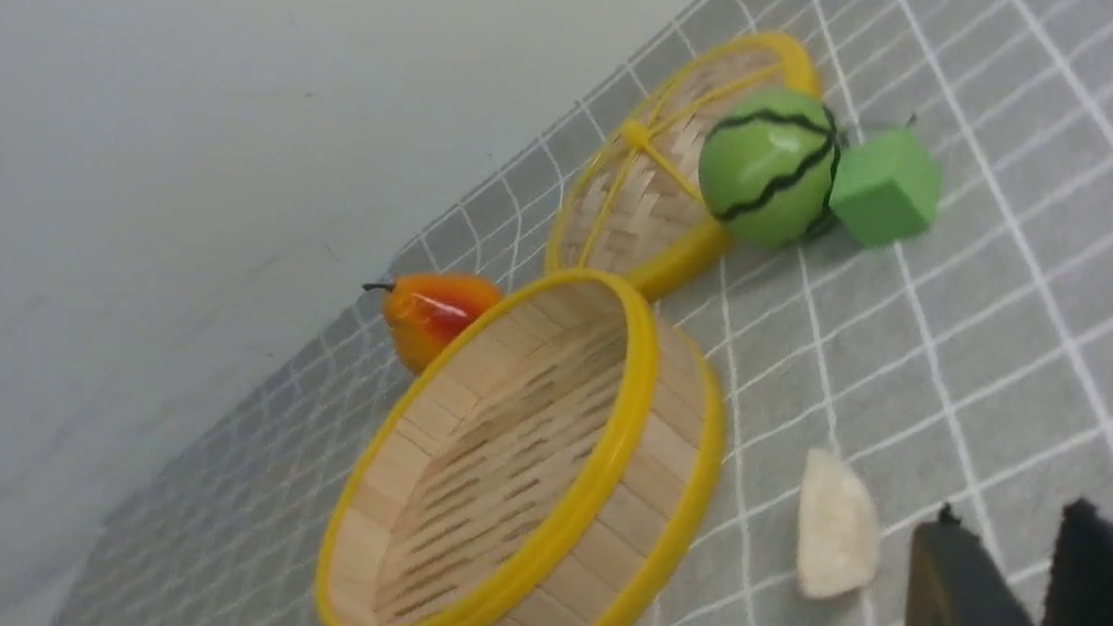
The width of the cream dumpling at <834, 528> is 3.2cm.
